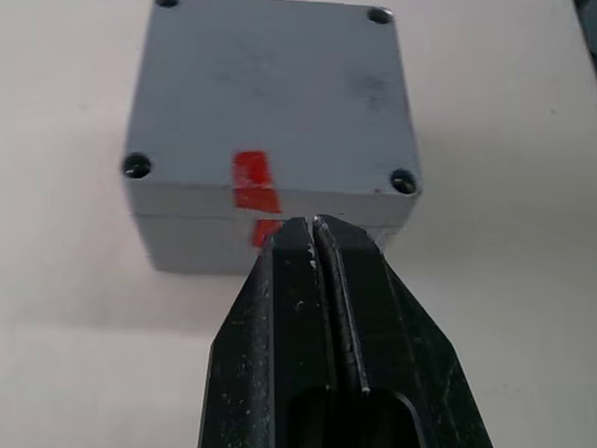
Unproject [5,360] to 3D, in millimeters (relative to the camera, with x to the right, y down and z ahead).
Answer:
(-86, 40, 146)

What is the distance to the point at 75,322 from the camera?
0.154 metres

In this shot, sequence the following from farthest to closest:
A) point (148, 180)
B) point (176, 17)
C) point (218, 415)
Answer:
point (176, 17)
point (148, 180)
point (218, 415)

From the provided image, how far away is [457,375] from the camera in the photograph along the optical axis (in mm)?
66

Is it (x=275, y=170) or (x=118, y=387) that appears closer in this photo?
(x=275, y=170)

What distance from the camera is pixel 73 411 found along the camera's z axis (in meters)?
0.142

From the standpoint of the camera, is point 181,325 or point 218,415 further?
point 181,325

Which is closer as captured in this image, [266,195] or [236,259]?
[266,195]

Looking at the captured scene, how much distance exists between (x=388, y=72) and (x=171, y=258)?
0.084 meters

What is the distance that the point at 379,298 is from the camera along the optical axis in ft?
0.232

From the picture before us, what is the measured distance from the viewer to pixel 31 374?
145 millimetres

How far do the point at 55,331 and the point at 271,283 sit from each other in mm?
109

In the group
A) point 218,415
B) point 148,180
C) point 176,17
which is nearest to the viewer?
point 218,415

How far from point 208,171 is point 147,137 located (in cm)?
1.8

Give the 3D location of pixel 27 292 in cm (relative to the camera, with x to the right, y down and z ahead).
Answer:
(-8.5, 2.2, 15.5)

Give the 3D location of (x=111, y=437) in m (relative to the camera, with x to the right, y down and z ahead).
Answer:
(-0.052, 0.059, 0.141)

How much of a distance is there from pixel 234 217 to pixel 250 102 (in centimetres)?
3.1

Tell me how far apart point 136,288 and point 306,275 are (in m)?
0.103

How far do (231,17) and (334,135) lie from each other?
0.051 meters

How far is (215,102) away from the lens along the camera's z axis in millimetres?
130

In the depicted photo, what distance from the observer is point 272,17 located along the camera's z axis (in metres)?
0.148

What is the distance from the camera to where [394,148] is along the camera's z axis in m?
0.132

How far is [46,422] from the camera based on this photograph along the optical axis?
14.0 centimetres
